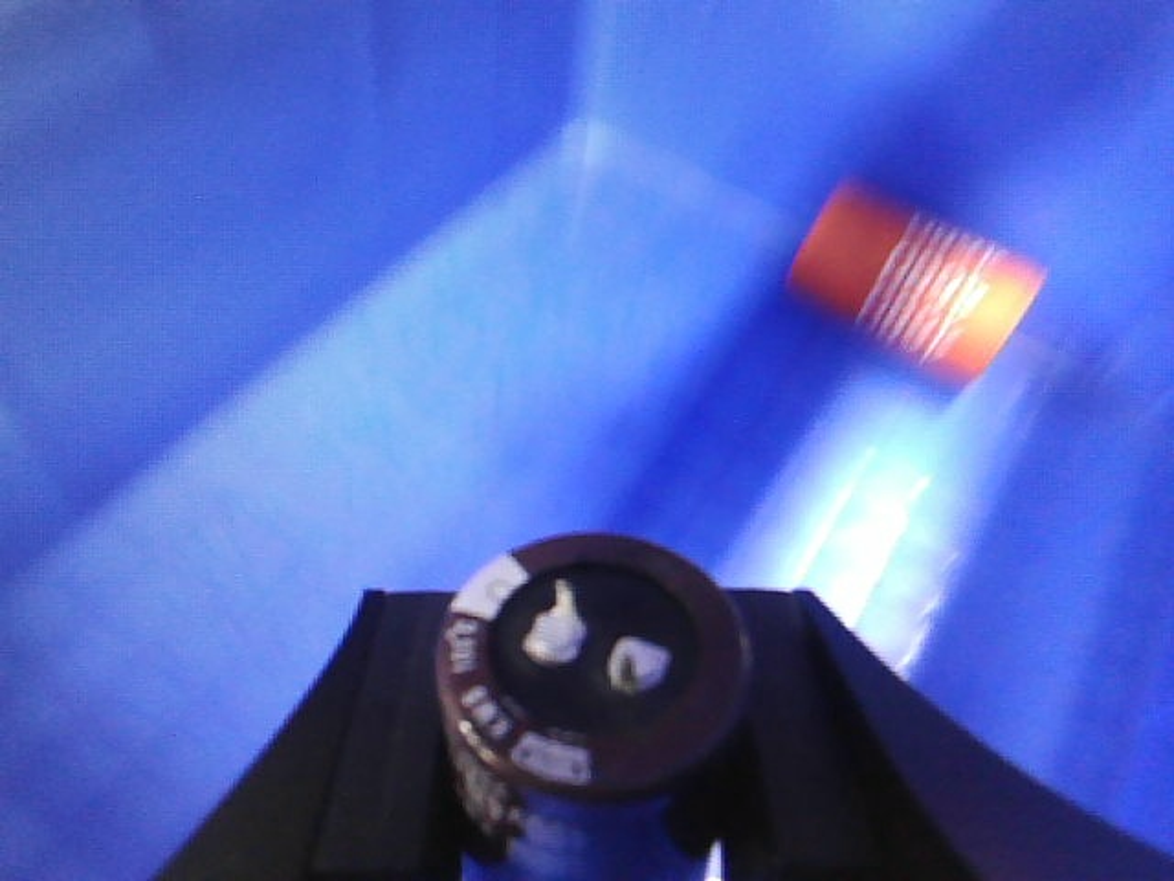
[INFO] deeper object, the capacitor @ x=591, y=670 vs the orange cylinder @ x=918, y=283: The orange cylinder
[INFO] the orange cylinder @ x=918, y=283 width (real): 5.1 cm
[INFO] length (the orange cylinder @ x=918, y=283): 8.4 cm
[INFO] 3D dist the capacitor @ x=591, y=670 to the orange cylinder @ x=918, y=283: 29.3 cm
